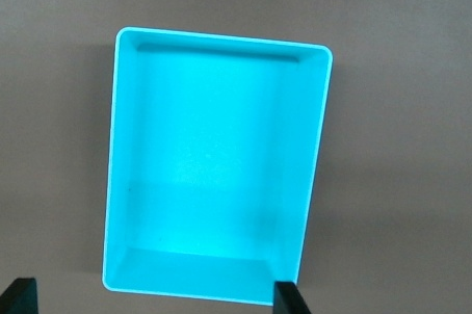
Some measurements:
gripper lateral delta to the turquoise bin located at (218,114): right 0.060 meters
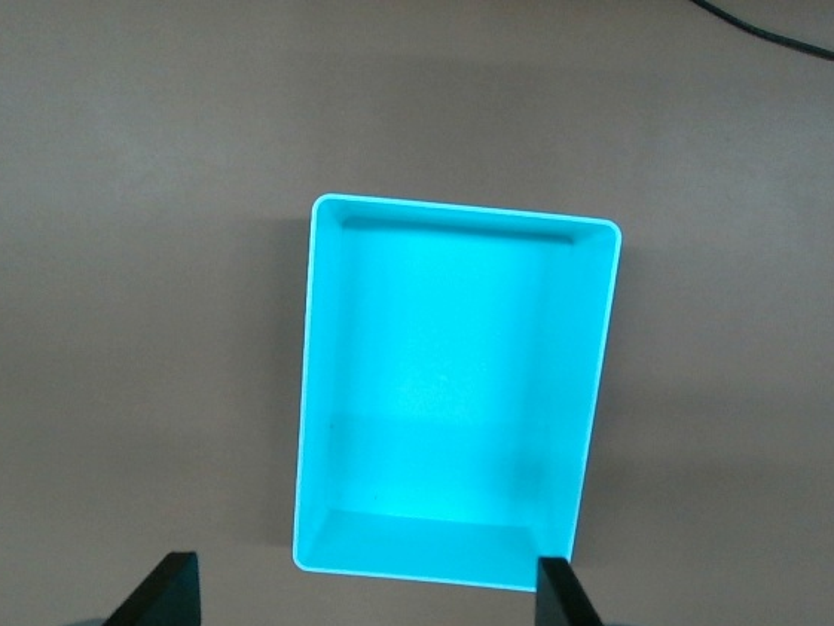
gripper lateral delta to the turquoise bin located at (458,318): right 0.060 meters
